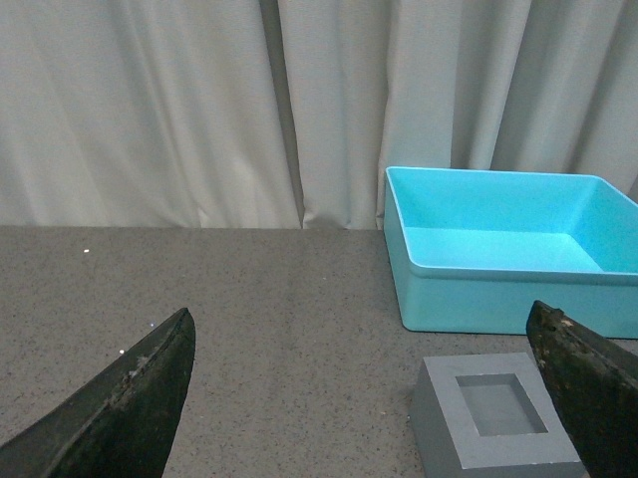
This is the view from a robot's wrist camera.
The separation between the fingertips and the square-recess cube near (x=483, y=417) measures 250 millimetres.
